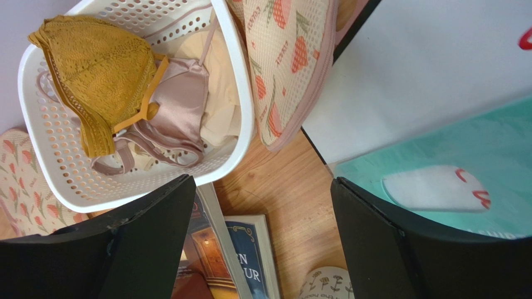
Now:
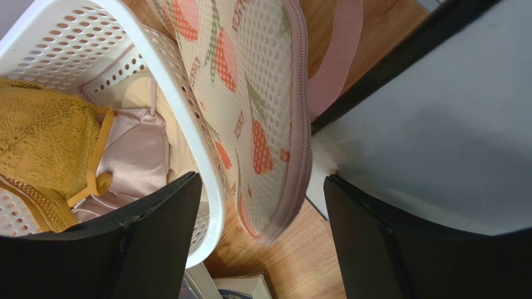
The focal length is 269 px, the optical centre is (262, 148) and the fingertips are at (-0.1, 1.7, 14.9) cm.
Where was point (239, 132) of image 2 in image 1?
[281, 58]
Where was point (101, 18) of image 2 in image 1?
out of view
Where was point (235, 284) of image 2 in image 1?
[240, 218]
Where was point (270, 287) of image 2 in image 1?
[269, 229]
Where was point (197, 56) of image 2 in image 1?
[259, 5]
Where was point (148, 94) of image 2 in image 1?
[201, 46]
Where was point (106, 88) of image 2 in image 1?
[162, 43]
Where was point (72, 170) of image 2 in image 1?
[126, 98]
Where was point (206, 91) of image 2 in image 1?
[261, 31]
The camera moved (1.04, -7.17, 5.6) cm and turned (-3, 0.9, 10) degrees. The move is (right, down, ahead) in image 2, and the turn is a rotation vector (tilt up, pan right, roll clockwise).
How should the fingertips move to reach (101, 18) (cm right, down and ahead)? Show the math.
Match in image 1: out of view, so can't triangulate
Depth by eye ~ 23.6 cm
Right of the camera ~ -14.3 cm
Down from the camera ~ -11.6 cm
From the fingertips = (right, down, depth) - fingertips = (-14.3, -11.6, 23.6) - (-0.1, 1.7, 14.9) = (-14.2, -13.3, 8.7) cm
Between the fingers? no
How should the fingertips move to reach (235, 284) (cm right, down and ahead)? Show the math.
Match in image 1: (240, 218)
Lens distortion: small
Without the rotation = (240, 218) rotated by (3, -0.9, -10) degrees = (247, 206)
Disparity in y = 206 - 284 = -78 px
Pixels from centre = 206 - 148 = 58 px
Depth = (focal length * move down - pixels from centre * move ahead) / disparity = (269 * (-7.17) - 58 * 5.6) / (-78) = (-1928.73 - 324.8) / (-78) = -2253.53 / (-78) = 28.9 cm
Right of the camera ~ -3.0 cm
Down from the camera ~ 14.7 cm
From the fingertips = (right, down, depth) - fingertips = (-3.0, 14.7, 28.9) - (-0.1, 1.7, 14.9) = (-2.9, 13.0, 14.0) cm
Between the fingers? no
